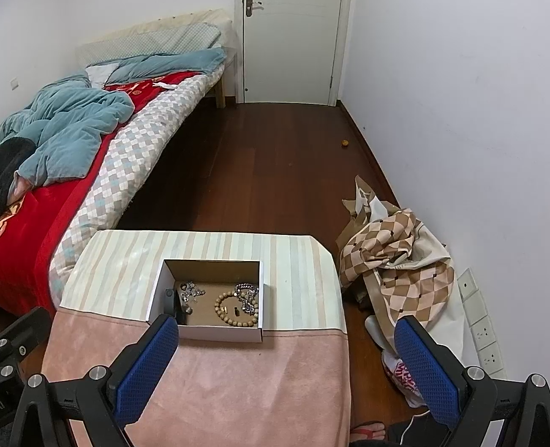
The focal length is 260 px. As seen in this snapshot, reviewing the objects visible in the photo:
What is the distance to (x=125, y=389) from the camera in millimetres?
61

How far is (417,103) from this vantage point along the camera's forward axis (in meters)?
0.956

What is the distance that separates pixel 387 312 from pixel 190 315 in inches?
22.13

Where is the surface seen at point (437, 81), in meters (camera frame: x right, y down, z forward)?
(0.625, -0.576, 0.771)

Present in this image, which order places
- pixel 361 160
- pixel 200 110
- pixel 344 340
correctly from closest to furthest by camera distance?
1. pixel 344 340
2. pixel 361 160
3. pixel 200 110

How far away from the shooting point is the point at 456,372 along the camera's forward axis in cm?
6.1

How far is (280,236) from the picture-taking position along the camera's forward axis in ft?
1.830

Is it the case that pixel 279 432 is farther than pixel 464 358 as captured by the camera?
No

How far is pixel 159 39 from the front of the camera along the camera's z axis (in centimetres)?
164.1

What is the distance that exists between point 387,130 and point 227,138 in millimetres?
1074

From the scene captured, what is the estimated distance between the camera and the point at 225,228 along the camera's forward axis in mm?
1177

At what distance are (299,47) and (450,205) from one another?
6.113 feet

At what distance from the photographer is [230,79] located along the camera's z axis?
2.094 meters

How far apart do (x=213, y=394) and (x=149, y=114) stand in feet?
3.557

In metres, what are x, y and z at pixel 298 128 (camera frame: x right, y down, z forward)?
(0.176, -0.726, 1.898)

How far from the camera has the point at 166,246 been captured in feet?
1.756

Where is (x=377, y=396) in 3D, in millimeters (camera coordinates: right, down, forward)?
(335, 564, 673)

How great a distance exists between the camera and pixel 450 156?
0.761 m

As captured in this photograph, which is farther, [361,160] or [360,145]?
[360,145]

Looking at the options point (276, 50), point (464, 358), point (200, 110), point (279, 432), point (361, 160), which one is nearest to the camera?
point (279, 432)

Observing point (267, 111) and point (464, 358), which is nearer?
point (464, 358)

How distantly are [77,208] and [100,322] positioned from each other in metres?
0.356

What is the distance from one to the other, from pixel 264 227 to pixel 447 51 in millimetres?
1098
